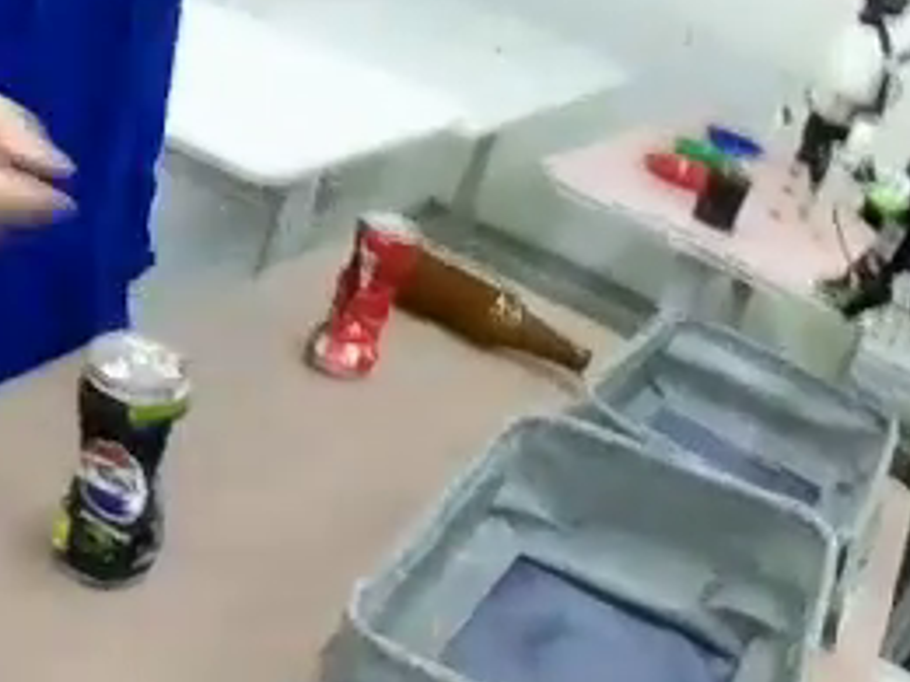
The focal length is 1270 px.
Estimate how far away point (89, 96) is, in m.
0.861
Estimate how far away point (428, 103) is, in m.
1.763
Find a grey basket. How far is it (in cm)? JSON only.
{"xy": [638, 592], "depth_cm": 79.2}
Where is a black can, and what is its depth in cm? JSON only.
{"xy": [134, 396], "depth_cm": 62.9}
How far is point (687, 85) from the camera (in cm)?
326.0
